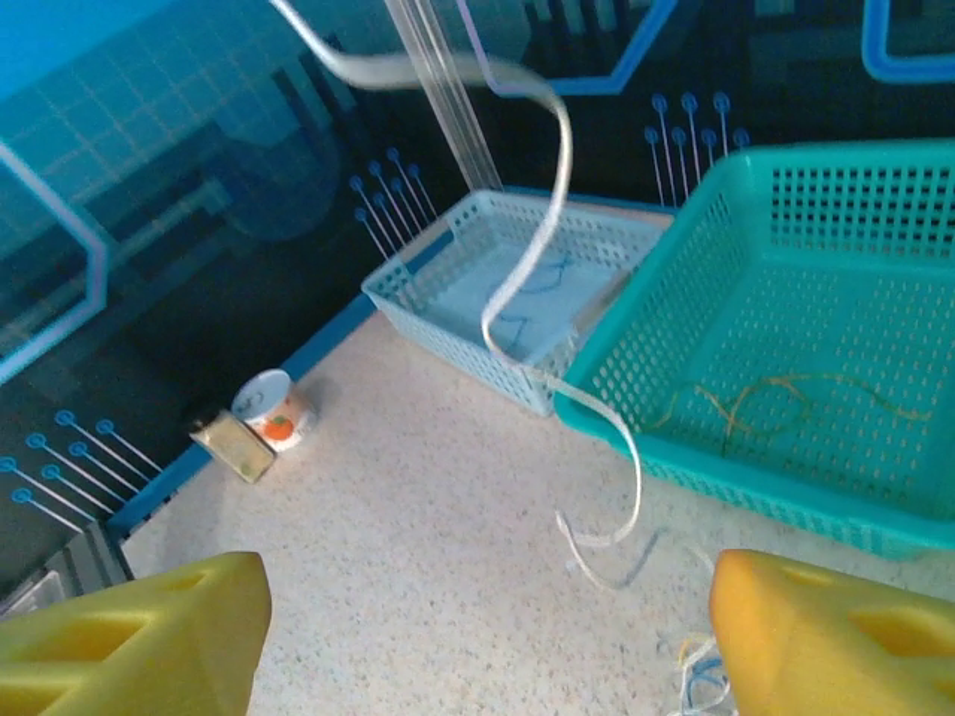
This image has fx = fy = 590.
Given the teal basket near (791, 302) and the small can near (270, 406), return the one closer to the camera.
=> teal basket
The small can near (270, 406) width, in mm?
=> 62
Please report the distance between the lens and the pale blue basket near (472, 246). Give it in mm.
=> 775
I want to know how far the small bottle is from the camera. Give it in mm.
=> 604
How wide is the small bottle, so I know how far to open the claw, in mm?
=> 42
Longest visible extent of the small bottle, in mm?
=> 103
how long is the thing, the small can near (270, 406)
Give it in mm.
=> 91
